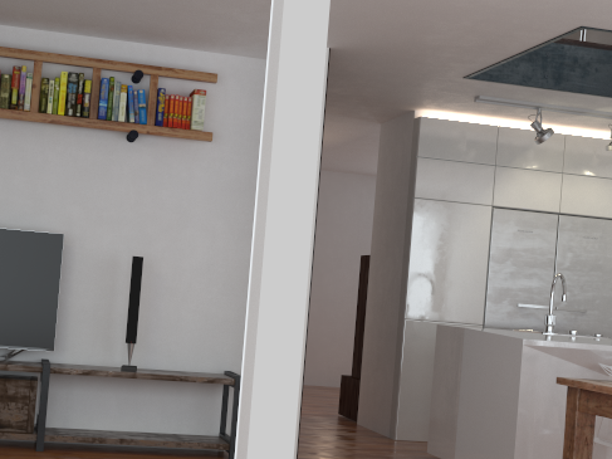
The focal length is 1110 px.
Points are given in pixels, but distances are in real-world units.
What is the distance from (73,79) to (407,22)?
81.3 inches

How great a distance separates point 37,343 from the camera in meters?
6.54

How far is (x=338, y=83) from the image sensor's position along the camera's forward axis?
7.78 metres

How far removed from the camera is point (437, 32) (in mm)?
6136

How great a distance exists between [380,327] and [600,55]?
2.74 meters

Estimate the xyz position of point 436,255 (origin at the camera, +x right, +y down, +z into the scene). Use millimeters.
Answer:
(986, 202, 8456)

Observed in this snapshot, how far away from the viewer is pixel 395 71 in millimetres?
7227

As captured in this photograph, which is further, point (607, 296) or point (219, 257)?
point (607, 296)

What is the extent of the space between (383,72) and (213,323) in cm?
197

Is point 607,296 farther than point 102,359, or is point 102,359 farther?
point 607,296

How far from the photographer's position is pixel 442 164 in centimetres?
850

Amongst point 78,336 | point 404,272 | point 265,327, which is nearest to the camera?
point 265,327

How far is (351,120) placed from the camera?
929 centimetres

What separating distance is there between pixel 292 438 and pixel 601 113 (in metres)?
6.54

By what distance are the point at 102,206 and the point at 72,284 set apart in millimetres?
515

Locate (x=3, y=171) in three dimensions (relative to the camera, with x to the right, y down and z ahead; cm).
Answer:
(-184, -35, 672)

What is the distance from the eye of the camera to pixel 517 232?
8646 millimetres

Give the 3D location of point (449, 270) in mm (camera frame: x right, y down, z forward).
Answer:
(1084, 316, 8480)

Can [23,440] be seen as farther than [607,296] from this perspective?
No

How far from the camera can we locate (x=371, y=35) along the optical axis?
6335mm

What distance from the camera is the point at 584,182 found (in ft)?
28.9

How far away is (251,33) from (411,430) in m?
3.42

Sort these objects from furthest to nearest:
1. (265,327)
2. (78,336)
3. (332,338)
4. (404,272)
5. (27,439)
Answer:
(332,338), (404,272), (78,336), (27,439), (265,327)
